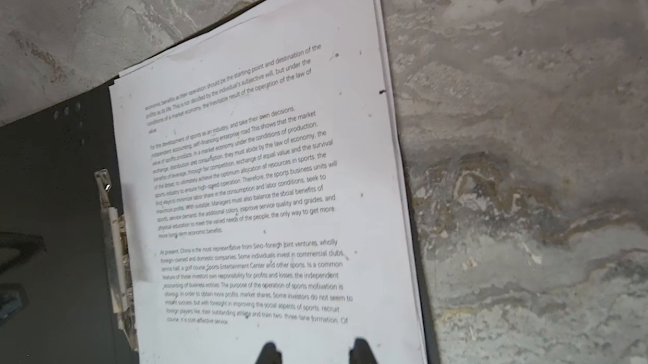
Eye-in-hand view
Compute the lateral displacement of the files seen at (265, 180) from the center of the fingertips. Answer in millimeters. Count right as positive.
-25
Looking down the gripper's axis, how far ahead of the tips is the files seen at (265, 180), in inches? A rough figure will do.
5
